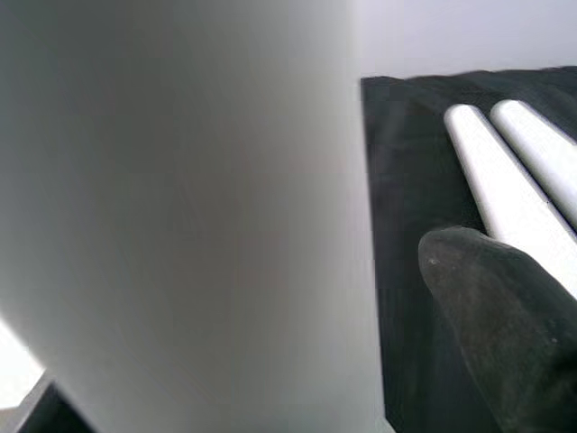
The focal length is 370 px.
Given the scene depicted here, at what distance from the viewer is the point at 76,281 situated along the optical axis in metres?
0.052

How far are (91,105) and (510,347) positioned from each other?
0.250ft

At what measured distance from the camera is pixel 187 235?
56 mm

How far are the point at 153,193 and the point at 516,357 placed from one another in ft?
0.213

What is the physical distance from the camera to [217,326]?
0.199 feet

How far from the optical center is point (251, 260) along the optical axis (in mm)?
60

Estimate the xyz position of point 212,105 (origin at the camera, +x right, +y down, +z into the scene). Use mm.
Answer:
(-11, -16, 54)

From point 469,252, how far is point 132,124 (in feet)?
0.230

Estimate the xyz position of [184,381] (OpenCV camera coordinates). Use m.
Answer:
(-0.017, 0.027, 0.059)

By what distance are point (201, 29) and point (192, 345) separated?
0.048 m

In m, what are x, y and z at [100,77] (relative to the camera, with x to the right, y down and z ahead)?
(-0.025, -0.018, 0.048)

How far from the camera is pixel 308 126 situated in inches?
2.41

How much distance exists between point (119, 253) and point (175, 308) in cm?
1.2

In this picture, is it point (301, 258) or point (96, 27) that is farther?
point (301, 258)

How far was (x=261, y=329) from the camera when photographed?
6.3 centimetres

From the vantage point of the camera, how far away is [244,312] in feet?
0.203

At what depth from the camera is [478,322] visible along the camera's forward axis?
7.0cm

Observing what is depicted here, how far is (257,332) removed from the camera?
6.3 cm
